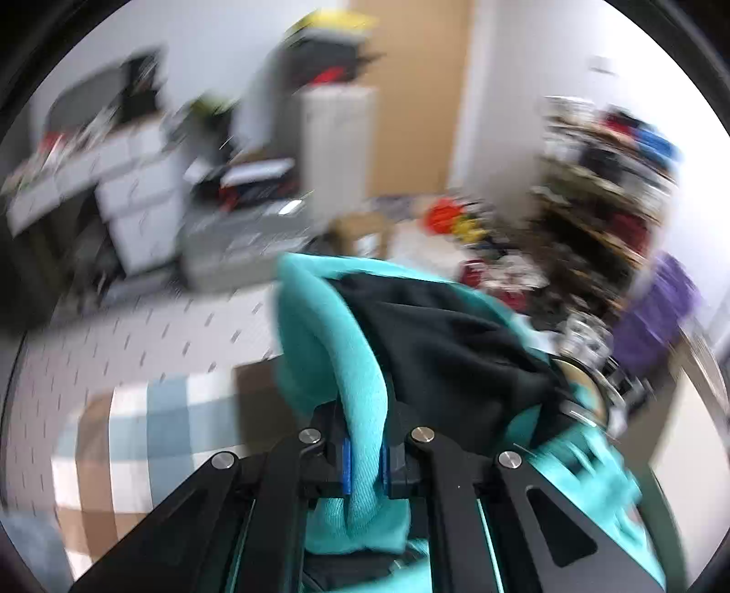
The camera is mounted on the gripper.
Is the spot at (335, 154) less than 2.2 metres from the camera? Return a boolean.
true
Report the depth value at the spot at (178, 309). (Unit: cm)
88.6 centimetres
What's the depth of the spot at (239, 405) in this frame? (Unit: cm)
24.8 centimetres
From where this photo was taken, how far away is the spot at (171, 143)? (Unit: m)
0.746 metres
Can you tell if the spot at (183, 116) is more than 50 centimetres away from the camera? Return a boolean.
true
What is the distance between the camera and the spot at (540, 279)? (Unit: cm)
99.1 centimetres
